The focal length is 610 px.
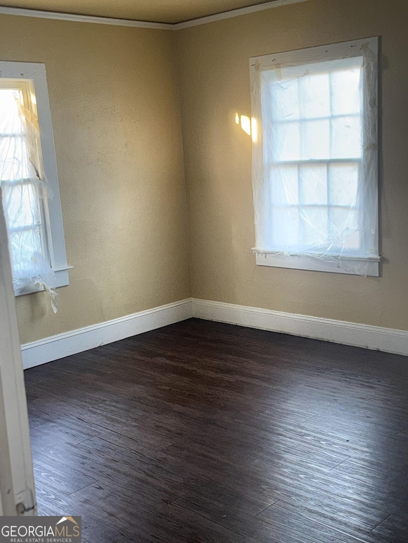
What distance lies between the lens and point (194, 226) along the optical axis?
5.64 meters

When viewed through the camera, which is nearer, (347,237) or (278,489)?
(278,489)

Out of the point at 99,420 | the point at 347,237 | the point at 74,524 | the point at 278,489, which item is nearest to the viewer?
the point at 74,524

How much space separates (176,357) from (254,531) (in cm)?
233

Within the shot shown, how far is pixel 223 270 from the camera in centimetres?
549

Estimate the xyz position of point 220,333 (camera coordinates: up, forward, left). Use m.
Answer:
(-0.53, 5.24, -0.15)

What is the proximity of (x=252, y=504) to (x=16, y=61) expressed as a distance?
3428 millimetres

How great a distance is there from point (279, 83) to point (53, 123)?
69.4 inches

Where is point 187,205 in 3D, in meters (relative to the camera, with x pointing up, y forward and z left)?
(0.62, 5.65, 0.15)

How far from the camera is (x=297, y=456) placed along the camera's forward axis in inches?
119

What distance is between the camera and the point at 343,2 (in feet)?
13.9

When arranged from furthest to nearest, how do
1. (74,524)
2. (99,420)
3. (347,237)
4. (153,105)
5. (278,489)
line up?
(153,105) → (347,237) → (99,420) → (278,489) → (74,524)

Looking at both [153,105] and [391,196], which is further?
[153,105]

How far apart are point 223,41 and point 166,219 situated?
1602 millimetres

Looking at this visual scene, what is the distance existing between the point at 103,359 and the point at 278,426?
1.83m

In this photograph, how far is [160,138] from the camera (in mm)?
5391

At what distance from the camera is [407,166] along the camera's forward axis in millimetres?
4133

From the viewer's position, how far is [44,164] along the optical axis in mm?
4551

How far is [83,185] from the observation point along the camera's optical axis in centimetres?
485

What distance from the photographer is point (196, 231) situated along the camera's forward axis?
5637 millimetres

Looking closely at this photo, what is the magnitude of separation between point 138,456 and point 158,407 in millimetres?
632

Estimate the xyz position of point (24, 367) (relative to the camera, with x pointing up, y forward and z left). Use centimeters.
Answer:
(-72, 456, 135)

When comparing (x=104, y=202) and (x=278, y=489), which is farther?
(x=104, y=202)
